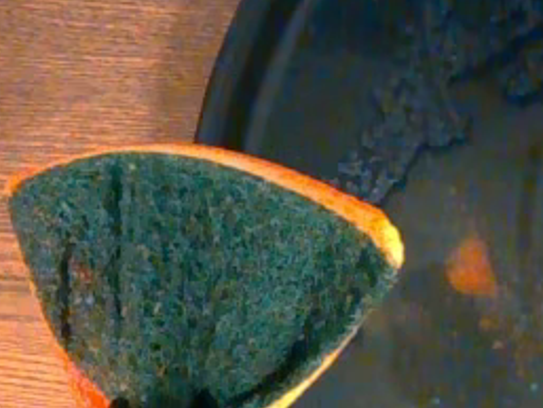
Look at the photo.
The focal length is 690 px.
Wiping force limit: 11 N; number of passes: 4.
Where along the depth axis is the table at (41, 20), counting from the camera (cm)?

about 22.9 cm

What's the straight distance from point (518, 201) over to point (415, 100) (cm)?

about 4.9 cm

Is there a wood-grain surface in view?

Yes, a brown wood-grain surface is visible.

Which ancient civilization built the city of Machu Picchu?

The Inca

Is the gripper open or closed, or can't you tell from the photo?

Can't tell from the photo

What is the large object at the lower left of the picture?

It is a sponge with a dark green scouring face and an orange edge.

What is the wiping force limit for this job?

11 N

